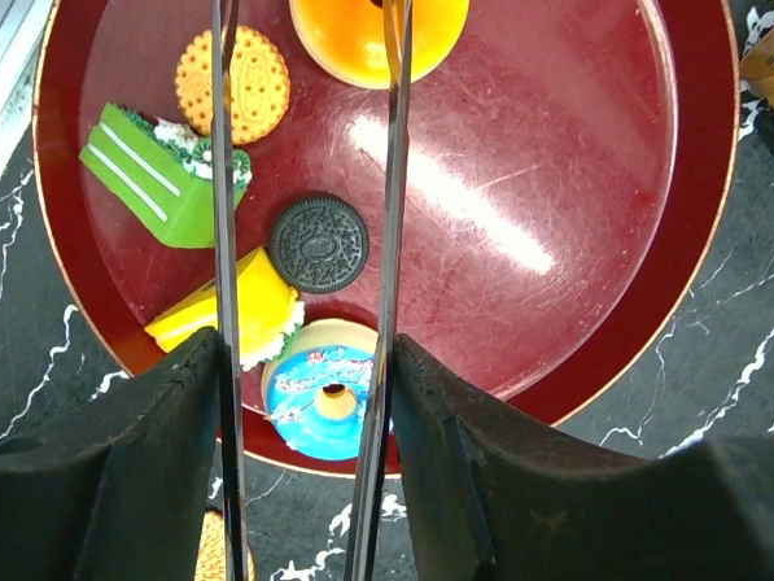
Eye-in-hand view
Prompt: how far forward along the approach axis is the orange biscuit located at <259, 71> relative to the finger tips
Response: Around 13 cm to go.

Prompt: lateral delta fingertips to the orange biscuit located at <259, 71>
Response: It's 2 cm to the left.

